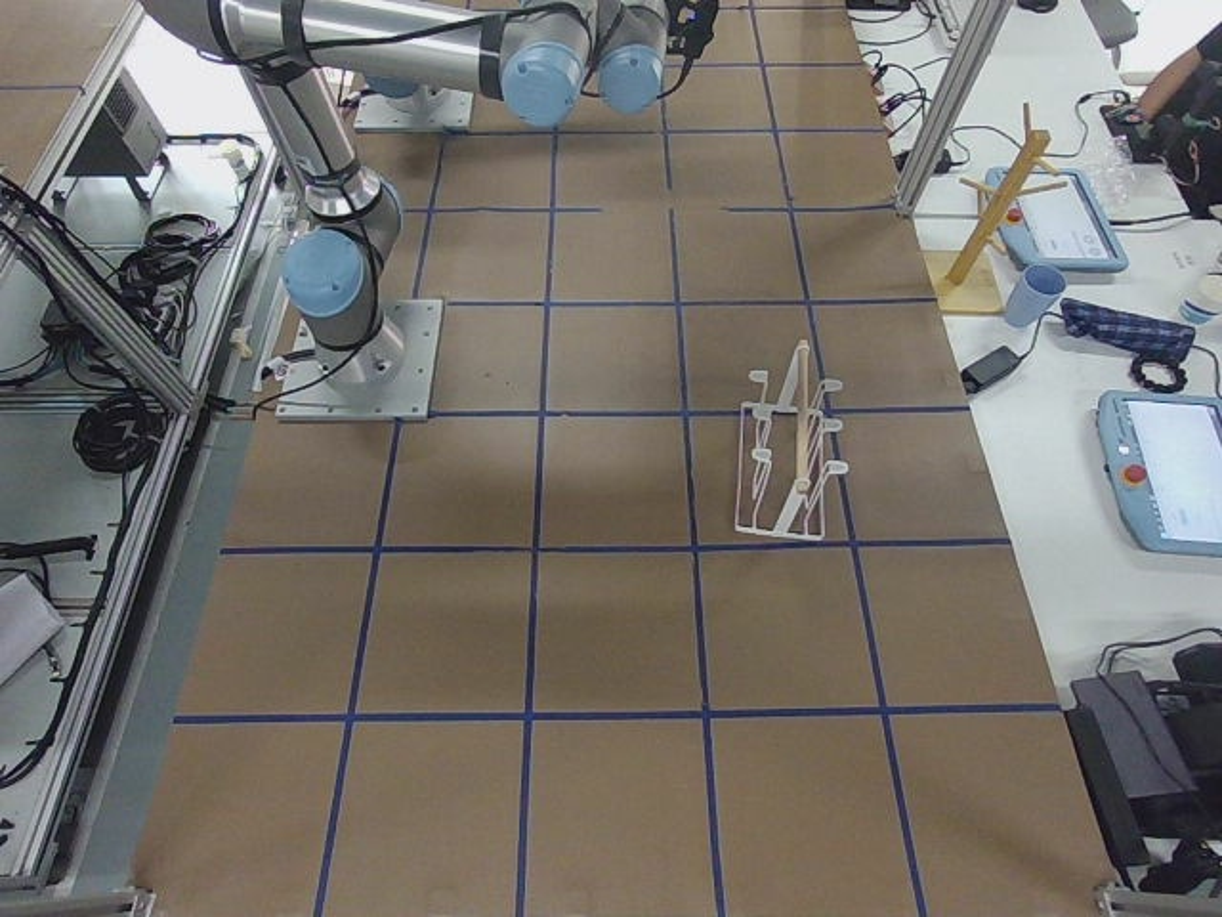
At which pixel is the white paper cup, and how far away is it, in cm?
(1201, 300), 130.8 cm
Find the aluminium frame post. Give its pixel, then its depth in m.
(978, 39), 1.102 m
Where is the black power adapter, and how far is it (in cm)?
(995, 363), 129.3 cm
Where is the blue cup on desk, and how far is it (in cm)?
(1037, 287), 130.3 cm
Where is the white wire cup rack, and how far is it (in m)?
(781, 451), 1.138 m
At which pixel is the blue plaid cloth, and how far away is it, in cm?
(1140, 339), 130.7 cm
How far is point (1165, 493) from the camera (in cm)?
116.0
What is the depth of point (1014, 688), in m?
0.955
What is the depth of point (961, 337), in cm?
135.1
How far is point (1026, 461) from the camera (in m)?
1.216
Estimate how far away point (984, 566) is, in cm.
104.2
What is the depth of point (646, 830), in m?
0.875
